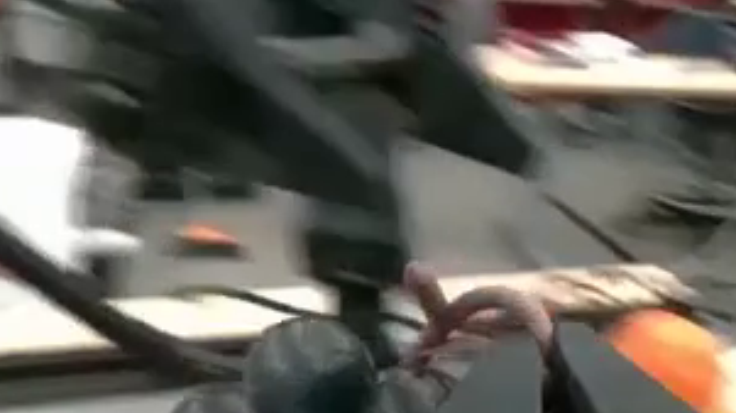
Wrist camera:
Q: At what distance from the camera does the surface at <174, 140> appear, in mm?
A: Approximately 257 millimeters.
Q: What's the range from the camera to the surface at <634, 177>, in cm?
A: Approximately 382.5 centimeters.
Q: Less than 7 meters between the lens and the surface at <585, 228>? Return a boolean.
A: True
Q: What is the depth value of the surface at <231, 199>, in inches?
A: Approximately 135.3 inches.
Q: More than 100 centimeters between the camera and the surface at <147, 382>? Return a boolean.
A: False
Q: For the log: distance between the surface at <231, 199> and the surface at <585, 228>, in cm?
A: Approximately 149.9 centimeters.
